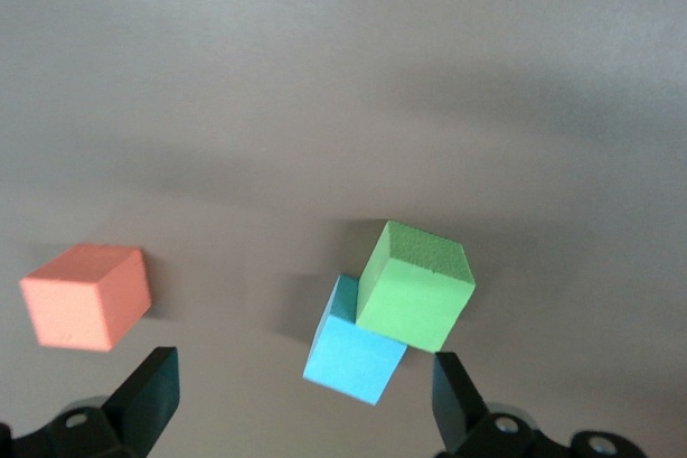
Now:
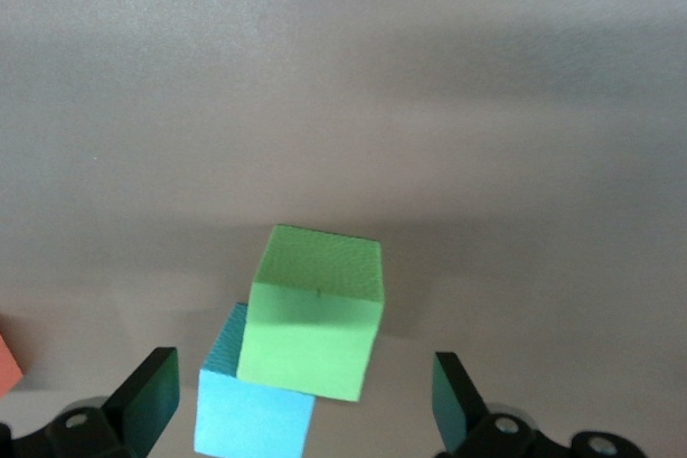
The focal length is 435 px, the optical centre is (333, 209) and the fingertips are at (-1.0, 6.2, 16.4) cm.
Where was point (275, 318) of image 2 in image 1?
[398, 285]
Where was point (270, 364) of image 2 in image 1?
[382, 318]
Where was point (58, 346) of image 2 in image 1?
[188, 286]
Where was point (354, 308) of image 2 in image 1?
[455, 286]
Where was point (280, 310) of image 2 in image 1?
[403, 280]
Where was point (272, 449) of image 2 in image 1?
[362, 382]
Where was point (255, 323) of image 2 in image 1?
[383, 286]
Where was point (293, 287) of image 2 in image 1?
[417, 265]
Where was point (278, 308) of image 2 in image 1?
[402, 278]
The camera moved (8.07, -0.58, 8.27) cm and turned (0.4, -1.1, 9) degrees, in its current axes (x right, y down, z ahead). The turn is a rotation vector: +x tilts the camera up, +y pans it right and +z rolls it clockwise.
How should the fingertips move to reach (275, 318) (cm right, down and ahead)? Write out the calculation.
In image 1: (398, 285)
Lens distortion: small
Corrected for the turn = (398, 285) rotated by (-0.4, 1.1, -9) degrees = (418, 277)
Disparity in x = 418 - 275 = 143 px
Pixels from centre = 418 - 333 = 85 px
Depth = (focal length * move right - pixels from centre * move ahead) / disparity = (435 * 8.07 - 85 * 8.27) / 143 = (3510.45 - 702.95) / 143 = 2807.5 / 143 = 19.6 cm
Right of the camera = (x - centre x) * depth / focal length = (275 - 333) * 19.6 / 435 = -2.6 cm
Down from the camera = (y - centre y) * depth / focal length = (318 - 209) * 19.6 / 435 = 4.9 cm
From the fingertips = (right, down, depth) - fingertips = (-2.6, 4.9, 19.6) - (-1.0, 6.2, 16.4) = (-1.6, -1.3, 3.2) cm
Is that point where the fingertips would close? no
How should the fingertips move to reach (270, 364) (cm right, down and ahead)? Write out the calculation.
In image 1: (382, 318)
Lens distortion: small
Corrected for the turn = (382, 318) rotated by (-0.4, 1.1, -9) degrees = (407, 312)
Disparity in x = 407 - 270 = 137 px
Pixels from centre = 407 - 333 = 74 px
Depth = (focal length * move right - pixels from centre * move ahead) / disparity = (435 * 8.07 - 74 * 8.27) / 137 = (3510.45 - 611.98) / 137 = 2898.47 / 137 = 21.2 cm
Right of the camera = (x - centre x) * depth / focal length = (270 - 333) * 21.2 / 435 = -3.1 cm
Down from the camera = (y - centre y) * depth / focal length = (364 - 209) * 21.2 / 435 = 7.6 cm
From the fingertips = (right, down, depth) - fingertips = (-3.1, 7.6, 21.2) - (-1.0, 6.2, 16.4) = (-2.1, 1.4, 4.8) cm
Is that point where the fingertips would close? no
